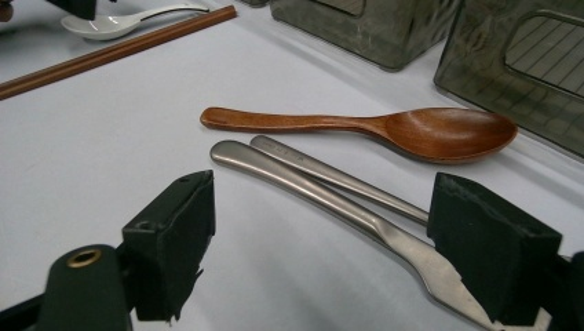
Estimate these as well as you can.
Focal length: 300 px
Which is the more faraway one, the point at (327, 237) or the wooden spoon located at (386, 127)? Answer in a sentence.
The farther one is the wooden spoon located at (386, 127).
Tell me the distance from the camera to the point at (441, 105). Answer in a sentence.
It's roughly 19.4 centimeters from the lens.
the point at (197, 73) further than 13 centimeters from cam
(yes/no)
Yes
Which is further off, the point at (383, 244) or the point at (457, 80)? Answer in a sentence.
It's the point at (457, 80).
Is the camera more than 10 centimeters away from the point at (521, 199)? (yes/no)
Yes
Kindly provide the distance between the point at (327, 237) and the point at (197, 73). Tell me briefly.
Best guess: 17.6 centimeters.
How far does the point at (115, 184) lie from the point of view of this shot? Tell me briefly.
Depth: 17.7 centimeters.
